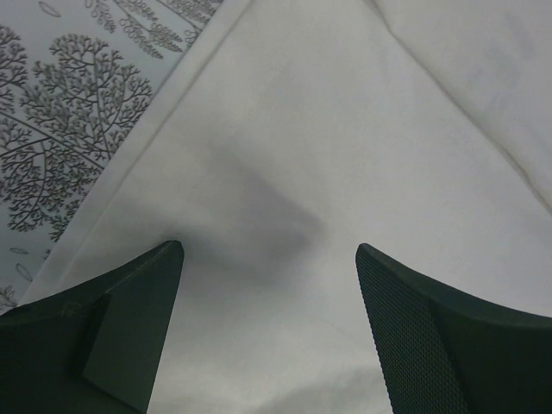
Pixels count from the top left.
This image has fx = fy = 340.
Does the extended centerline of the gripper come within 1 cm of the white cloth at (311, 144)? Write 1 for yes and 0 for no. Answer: 0
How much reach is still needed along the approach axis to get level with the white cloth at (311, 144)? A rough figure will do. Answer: 4 cm
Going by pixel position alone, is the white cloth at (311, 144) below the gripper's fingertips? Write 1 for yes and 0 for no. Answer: 0
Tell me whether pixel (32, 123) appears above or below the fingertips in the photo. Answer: above
